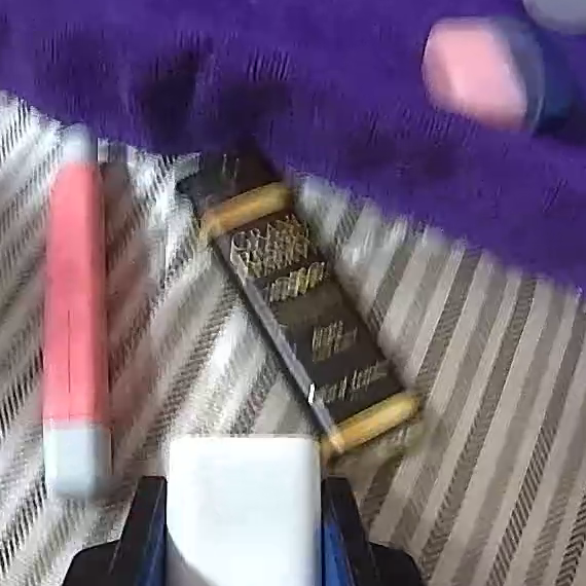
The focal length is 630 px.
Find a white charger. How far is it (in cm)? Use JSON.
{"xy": [244, 501], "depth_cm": 10.4}
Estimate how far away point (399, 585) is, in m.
0.087
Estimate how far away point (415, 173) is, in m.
0.134
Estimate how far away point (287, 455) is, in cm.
10.7
